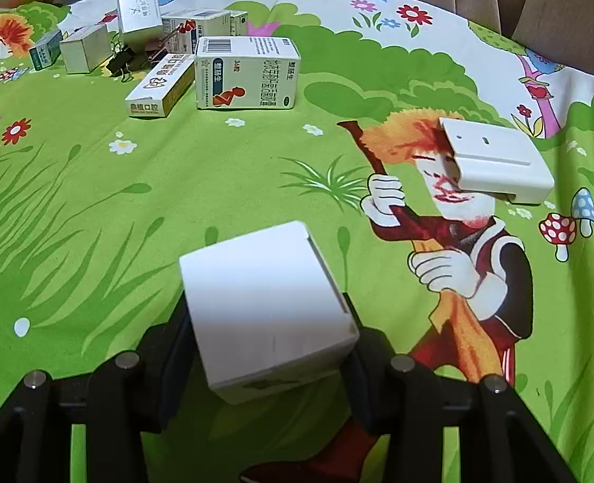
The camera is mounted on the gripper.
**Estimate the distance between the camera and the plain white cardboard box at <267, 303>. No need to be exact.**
4 inches

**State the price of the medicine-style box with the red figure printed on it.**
I can't tell its price from the photo.

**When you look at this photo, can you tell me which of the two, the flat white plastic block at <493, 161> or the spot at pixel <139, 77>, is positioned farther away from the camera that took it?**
The spot at pixel <139, 77>

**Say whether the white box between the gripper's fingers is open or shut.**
The white box looks shut.

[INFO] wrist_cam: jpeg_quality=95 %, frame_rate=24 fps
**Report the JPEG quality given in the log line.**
95 %

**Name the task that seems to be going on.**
Gripping a white box

